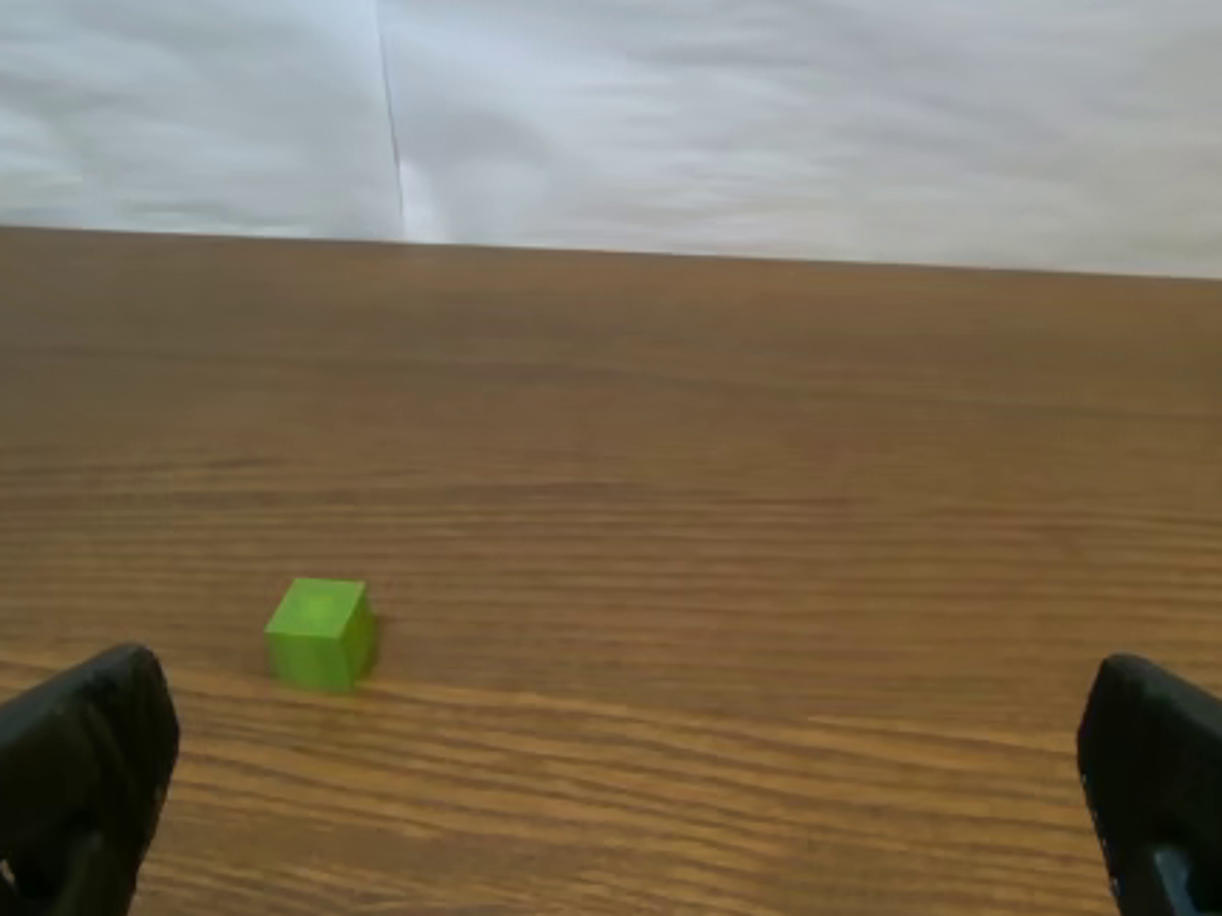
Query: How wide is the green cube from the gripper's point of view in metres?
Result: 0.04
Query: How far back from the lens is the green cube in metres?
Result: 0.31
